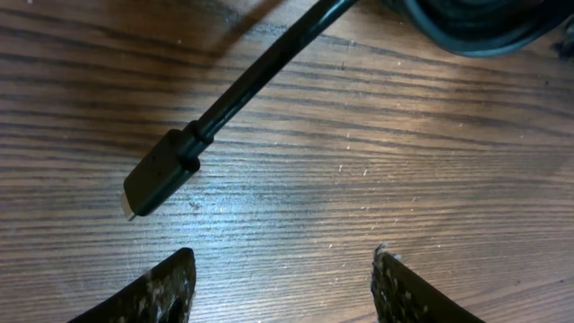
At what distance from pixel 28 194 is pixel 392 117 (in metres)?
0.138

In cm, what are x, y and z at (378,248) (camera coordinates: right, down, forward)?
(4.9, 4.7, 15.7)

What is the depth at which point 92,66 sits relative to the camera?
0.286 ft

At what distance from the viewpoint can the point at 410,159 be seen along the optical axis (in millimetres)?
133

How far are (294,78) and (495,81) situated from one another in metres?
0.090

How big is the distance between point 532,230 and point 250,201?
0.185 m

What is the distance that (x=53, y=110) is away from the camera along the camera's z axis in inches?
3.55

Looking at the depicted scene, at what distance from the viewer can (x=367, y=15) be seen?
0.327ft

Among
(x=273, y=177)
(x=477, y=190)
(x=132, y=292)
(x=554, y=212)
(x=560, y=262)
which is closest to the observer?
(x=132, y=292)

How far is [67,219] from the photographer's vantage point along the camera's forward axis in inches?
4.23

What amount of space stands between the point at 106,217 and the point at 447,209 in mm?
162

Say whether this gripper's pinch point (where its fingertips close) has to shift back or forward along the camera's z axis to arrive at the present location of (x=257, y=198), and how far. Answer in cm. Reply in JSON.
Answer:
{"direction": "forward", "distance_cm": 2.8}

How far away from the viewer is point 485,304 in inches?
8.48

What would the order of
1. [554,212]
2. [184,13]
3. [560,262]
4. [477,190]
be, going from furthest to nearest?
[560,262] > [554,212] > [477,190] > [184,13]

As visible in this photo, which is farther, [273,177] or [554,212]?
[554,212]

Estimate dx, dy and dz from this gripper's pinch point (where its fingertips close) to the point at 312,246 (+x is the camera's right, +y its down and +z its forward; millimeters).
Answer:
(13, 8, 49)

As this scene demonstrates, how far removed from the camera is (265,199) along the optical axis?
12.4 cm

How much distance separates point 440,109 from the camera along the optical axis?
0.409 ft

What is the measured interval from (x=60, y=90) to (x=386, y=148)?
0.394 feet

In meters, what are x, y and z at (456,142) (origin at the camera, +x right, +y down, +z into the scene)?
(0.079, -0.009, 0.135)

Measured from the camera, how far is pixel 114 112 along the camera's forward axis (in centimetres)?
9.5

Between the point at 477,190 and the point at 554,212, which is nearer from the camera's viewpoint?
the point at 477,190

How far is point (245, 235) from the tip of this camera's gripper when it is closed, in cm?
4.0

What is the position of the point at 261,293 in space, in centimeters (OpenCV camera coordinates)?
(-1.4, 6.8, 15.1)

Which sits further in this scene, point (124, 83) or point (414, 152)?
point (414, 152)

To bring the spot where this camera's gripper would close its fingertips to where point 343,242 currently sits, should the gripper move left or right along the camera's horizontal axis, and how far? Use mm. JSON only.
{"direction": "right", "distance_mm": 29}

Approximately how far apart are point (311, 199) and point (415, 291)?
67mm
